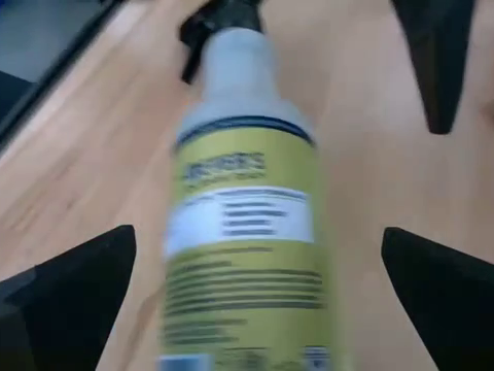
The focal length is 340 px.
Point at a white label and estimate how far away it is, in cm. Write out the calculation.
Pixel: (242, 212)
Endpoints: (170, 225), (309, 211)
Apparent size = sqrt((309 - 170)^2 + (225 - 211)^2) = 140 px
True size ≈ 5.0 cm
Depth = focal length * true size / apparent size = 340 * 5.0 / 140 = 12.1 cm
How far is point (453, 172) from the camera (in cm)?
18.5
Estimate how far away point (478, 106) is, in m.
0.205
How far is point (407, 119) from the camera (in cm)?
20.5
